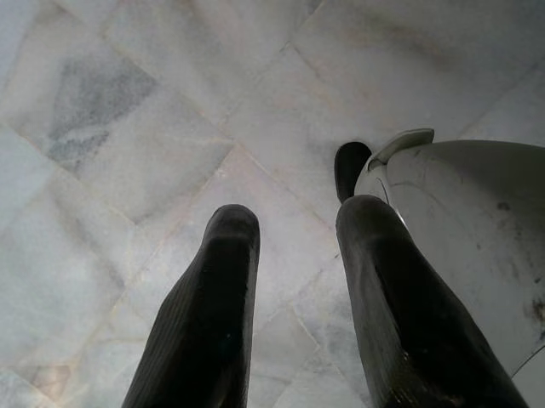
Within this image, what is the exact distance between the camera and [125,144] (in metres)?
0.648

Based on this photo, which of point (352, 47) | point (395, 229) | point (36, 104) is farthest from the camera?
point (36, 104)

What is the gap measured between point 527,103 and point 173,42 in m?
0.611

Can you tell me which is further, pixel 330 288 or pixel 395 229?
pixel 330 288

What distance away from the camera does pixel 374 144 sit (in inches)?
23.63

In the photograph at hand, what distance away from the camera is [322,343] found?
659 mm

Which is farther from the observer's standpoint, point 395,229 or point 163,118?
point 163,118

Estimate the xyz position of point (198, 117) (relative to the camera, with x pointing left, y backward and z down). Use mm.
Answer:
(134, -626, -152)

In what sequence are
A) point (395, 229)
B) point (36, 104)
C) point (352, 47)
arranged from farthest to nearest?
point (36, 104) → point (352, 47) → point (395, 229)

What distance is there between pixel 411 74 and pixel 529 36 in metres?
0.188

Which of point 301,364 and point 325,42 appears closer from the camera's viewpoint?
point 325,42

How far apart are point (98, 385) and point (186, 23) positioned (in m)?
0.741

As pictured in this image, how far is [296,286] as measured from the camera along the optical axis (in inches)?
25.57

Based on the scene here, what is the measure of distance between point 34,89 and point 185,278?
0.758 metres

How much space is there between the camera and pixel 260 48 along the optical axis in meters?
0.601

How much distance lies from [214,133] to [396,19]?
1.193 ft

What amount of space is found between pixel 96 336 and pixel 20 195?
32.2 cm

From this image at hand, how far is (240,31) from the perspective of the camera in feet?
1.969

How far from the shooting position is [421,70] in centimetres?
58.0

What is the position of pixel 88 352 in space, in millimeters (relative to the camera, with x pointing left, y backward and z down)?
(384, -716, 313)

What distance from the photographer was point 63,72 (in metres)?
0.645

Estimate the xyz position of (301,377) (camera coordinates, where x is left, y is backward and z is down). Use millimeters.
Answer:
(-54, -673, 344)

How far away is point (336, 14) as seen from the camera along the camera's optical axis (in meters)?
0.583
